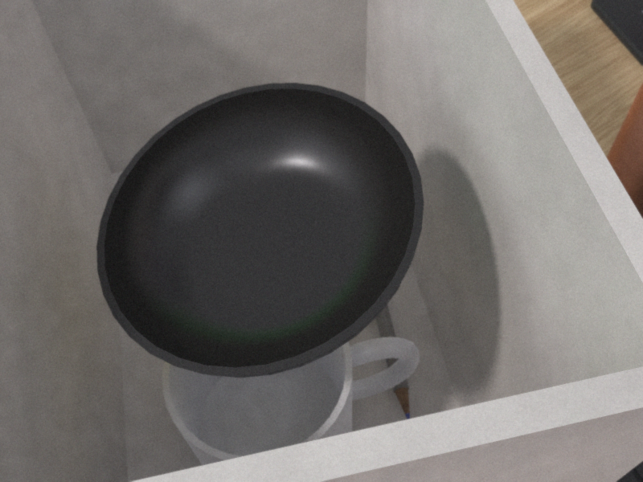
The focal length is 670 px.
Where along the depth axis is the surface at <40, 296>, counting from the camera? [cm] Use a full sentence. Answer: In this image, the depth of the surface at <40, 296> is roughly 27.8 cm.
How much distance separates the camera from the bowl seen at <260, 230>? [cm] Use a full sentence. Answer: The camera sees the bowl seen at <260, 230> at a depth of 26.7 cm.
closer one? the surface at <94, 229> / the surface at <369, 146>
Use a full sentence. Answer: In this photo, of the surface at <94, 229> and the surface at <369, 146>, the one closer to the camera is the surface at <369, 146>.
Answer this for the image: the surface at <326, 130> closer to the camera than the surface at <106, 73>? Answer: yes
